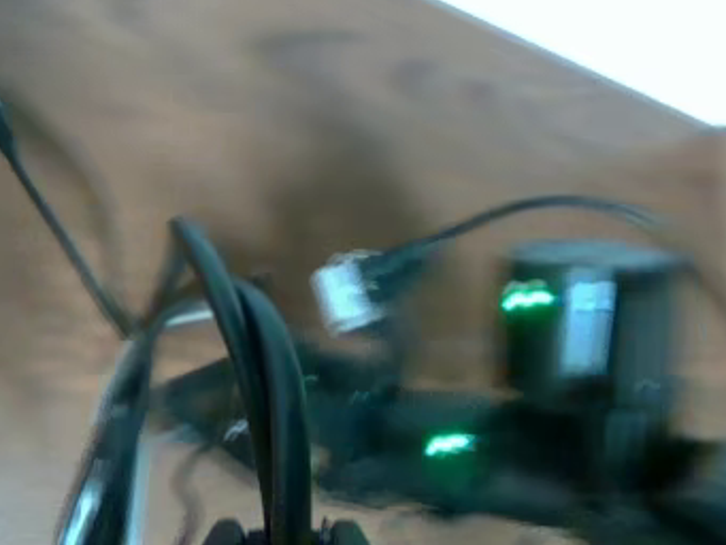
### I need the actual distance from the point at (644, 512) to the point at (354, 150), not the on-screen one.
14 inches

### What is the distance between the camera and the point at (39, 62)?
15 inches

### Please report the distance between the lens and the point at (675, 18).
27 inches

